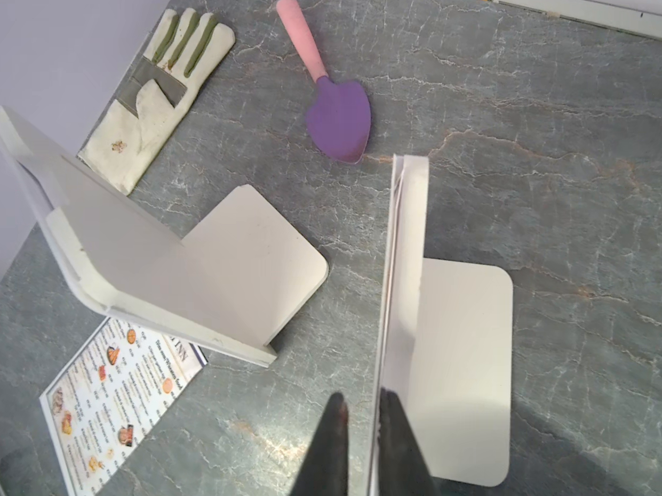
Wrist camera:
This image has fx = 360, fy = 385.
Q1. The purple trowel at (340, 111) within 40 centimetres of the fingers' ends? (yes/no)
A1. yes

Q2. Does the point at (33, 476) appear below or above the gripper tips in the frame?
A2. below

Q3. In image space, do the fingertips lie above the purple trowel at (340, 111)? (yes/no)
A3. no

